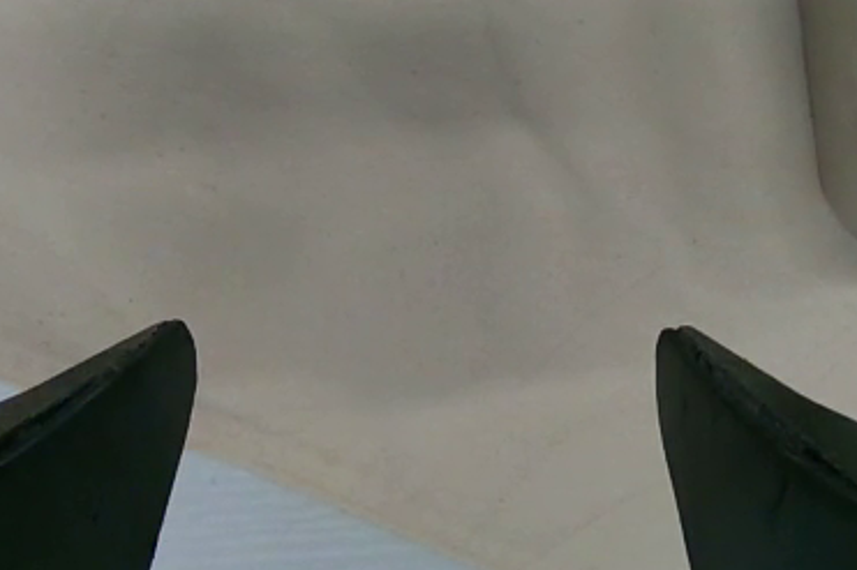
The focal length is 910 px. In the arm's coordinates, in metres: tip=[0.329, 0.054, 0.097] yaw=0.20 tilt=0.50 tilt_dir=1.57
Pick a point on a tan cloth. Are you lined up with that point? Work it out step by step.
Tan cloth: at (336, 19)
Where the gripper would land: (406, 184)
Error right in the image ≈ -0.015 m
Error up in the image ≈ 0.040 m
Image right, in the arm's axes = (cos(yaw), sin(yaw)) = (cos(0.20), sin(0.20)) = (0.980, 0.199)
Image up, in the arm's axes = (-sin(yaw), cos(yaw)) = (-0.199, 0.980)
Move = error right × image right + error up × image up = -0.015 × (0.980, 0.199) + 0.040 × (-0.199, 0.980) = (-0.023, 0.036) m
Target = tip + move = (0.329, 0.054) + (-0.023, 0.036) = (0.306, 0.090) m
Distance to move = √((-0.023)² + 0.036²) = 0.043 m
Lined up (within 0.02 m)? 0.043 ≥ 0.02, so no
